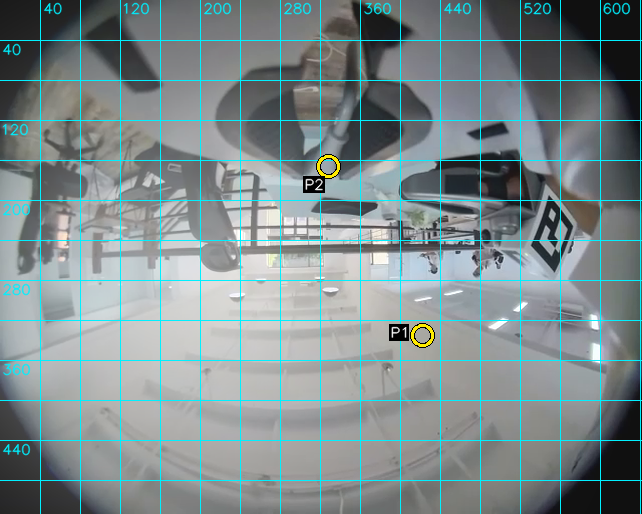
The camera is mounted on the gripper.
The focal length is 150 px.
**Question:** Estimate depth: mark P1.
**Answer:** 2.90 m

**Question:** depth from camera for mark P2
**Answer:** 0.10 m

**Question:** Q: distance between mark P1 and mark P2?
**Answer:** 4.21 m

